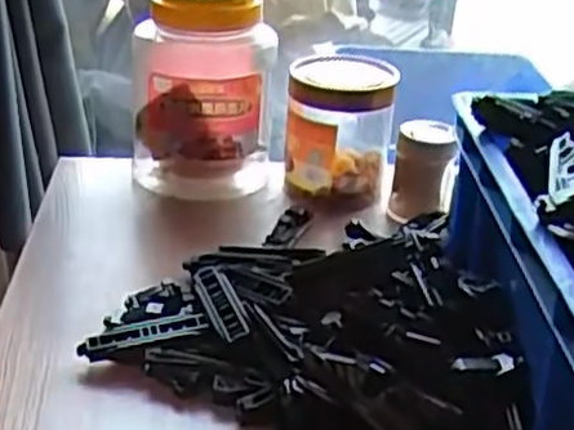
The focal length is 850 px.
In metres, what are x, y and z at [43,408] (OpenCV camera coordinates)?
(-0.138, 0.110, 0.468)

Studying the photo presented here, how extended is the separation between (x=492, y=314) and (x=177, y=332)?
0.582ft

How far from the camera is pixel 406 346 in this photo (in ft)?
1.488

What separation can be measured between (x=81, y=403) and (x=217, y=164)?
0.272 metres

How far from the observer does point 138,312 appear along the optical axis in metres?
0.524

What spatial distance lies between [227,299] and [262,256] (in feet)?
0.253

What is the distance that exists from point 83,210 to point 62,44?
0.159m

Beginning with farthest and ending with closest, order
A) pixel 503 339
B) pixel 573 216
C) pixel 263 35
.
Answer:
pixel 263 35
pixel 503 339
pixel 573 216

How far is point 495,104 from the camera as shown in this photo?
20.38 inches

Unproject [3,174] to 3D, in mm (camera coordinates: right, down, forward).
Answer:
(-284, -41, 827)

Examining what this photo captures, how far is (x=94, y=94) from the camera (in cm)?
116.3

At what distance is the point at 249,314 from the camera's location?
1.614ft

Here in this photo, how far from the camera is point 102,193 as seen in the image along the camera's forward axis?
2.230 ft

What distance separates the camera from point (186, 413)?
46.7cm

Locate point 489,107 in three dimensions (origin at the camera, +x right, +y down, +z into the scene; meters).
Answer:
(0.119, -0.064, 0.519)

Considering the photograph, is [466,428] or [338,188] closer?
[466,428]

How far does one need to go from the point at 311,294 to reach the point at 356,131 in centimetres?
26.9

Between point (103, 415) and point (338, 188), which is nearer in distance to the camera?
point (103, 415)

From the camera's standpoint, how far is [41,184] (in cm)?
79.8

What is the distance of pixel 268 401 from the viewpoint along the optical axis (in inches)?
17.82

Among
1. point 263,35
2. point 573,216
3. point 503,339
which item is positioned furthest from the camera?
point 263,35

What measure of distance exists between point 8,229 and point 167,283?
1.349ft

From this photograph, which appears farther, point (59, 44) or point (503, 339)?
point (59, 44)
